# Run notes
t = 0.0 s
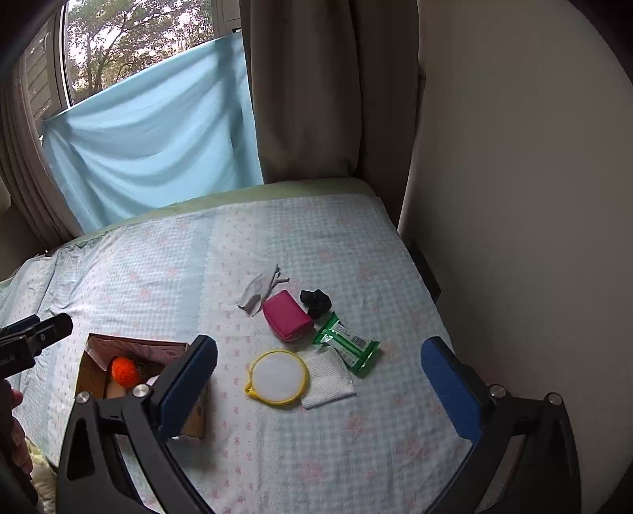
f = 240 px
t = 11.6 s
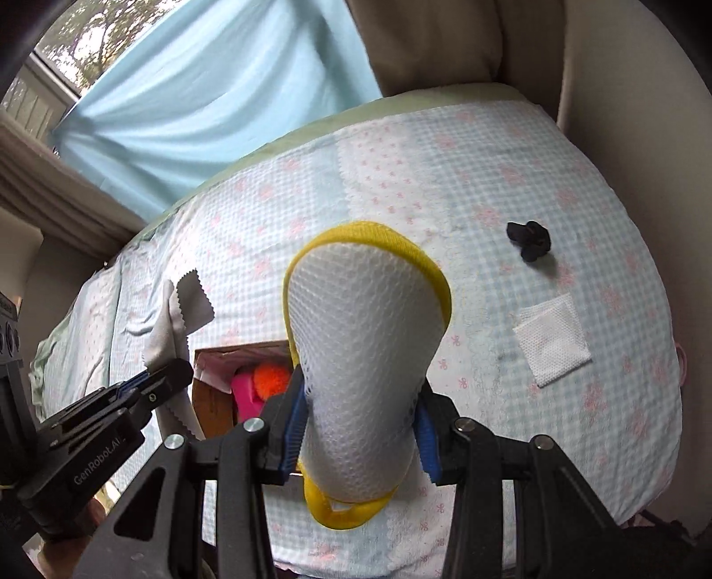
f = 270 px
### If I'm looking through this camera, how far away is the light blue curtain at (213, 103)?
About 66.5 cm

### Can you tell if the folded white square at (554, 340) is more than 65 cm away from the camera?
No

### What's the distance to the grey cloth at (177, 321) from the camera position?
About 14.5 cm

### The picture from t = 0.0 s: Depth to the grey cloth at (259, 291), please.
About 55.7 cm

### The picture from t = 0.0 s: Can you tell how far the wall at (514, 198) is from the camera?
About 36.5 cm

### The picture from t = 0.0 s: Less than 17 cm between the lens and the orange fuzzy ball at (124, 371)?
No

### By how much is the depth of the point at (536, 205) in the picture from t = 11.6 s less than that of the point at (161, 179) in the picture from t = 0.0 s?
56.1 cm

